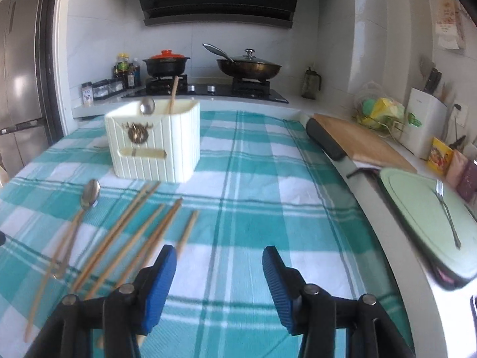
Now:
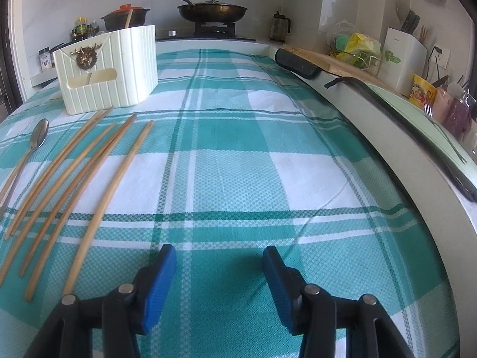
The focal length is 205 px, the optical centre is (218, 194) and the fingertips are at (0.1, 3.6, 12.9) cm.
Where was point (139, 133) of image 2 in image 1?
[187, 221]
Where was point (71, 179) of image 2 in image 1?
[132, 256]
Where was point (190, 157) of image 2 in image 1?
[229, 253]
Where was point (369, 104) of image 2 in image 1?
[381, 201]
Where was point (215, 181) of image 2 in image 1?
[247, 278]
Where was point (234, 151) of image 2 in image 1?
[262, 250]
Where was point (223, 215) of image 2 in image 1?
[249, 306]
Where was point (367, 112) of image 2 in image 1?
[377, 208]
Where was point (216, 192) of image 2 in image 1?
[246, 287]
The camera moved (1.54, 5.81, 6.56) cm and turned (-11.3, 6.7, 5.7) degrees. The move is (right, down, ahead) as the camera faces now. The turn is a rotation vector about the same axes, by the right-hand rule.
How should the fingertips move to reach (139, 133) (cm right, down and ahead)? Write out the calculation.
Same point in image 1: (187, 221)
Lens distortion: too large to triangulate
Estimated depth ≈ 22.0 cm
Right of the camera ≈ -9.3 cm
Down from the camera ≈ -7.1 cm
Offset = (right, down, depth) - fingertips = (-9.3, -7.1, 22.0) - (0.1, 3.6, 12.9) = (-9.4, -10.7, 9.1) cm
Between the fingers? no
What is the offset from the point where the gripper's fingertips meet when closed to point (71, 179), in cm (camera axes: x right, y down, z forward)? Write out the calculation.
Same point in image 1: (132, 256)
Lens distortion: too large to triangulate
Estimated depth ≈ 16.5 cm
Right of the camera ≈ -14.6 cm
Down from the camera ≈ -1.5 cm
Offset = (right, down, depth) - fingertips = (-14.6, -1.5, 16.5) - (0.1, 3.6, 12.9) = (-14.7, -5.1, 3.6) cm
Between the fingers? no
